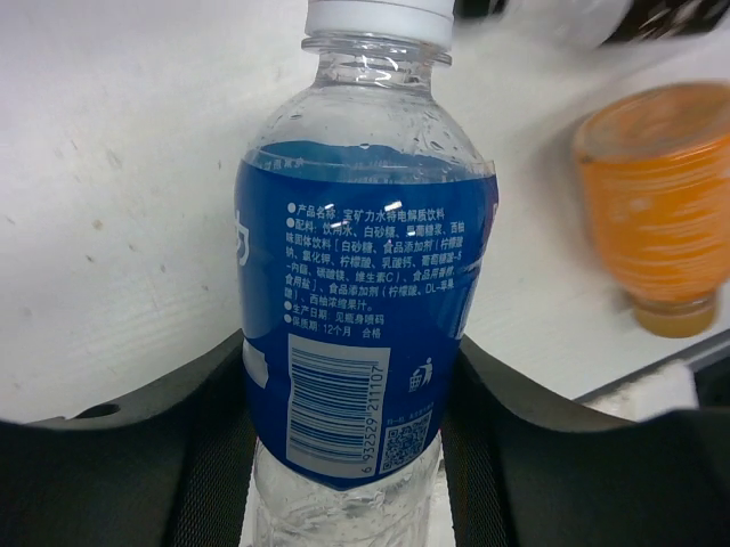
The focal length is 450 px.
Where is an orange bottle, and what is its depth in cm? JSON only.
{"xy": [653, 153], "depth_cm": 17.7}
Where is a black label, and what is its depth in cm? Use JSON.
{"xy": [653, 19], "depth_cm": 17.2}
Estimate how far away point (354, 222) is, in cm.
8.0
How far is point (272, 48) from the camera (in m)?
0.194
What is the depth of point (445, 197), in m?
0.084
